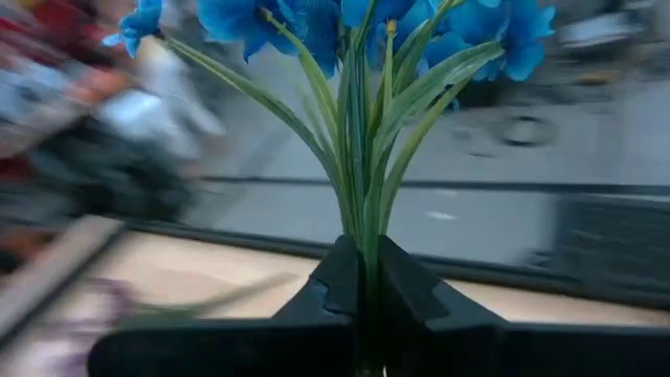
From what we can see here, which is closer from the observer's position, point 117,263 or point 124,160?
point 117,263

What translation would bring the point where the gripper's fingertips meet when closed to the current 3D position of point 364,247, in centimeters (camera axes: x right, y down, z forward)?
(-0.3, -0.3, -1.6)

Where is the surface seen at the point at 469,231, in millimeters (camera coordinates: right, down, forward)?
(643, 201, 1643)

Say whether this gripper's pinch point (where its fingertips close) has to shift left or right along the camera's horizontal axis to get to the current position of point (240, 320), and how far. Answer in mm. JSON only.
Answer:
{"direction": "left", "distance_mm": 21}

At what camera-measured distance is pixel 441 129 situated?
2.321 m

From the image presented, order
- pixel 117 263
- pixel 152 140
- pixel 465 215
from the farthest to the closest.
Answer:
pixel 152 140
pixel 465 215
pixel 117 263

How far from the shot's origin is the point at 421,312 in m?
0.062

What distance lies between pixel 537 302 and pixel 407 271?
0.364 metres

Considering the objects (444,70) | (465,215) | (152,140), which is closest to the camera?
(444,70)

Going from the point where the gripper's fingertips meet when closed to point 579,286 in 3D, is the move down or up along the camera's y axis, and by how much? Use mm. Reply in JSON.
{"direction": "down", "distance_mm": 81}

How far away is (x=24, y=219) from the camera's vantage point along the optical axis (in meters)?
1.716

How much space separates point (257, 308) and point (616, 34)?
227.5 cm

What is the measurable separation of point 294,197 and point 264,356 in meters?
2.209

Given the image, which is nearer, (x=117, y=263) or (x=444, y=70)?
(x=444, y=70)

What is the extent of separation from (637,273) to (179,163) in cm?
261.0

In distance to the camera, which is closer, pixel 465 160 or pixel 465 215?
pixel 465 215

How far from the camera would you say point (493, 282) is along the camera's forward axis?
388 mm

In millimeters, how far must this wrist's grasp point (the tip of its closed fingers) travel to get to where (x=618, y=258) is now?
381

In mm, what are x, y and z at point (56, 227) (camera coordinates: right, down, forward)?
(-1532, 203, 1827)

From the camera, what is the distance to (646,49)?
178.1 cm

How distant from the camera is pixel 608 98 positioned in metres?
2.007

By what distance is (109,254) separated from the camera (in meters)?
0.663

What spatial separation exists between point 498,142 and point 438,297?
2.232 metres

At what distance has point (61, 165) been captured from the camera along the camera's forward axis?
7.293 feet

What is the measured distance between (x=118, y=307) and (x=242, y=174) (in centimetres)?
211.4

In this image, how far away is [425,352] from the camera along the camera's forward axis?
0.059 meters

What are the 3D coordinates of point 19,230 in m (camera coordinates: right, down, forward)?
(-1.545, 0.196, 1.633)
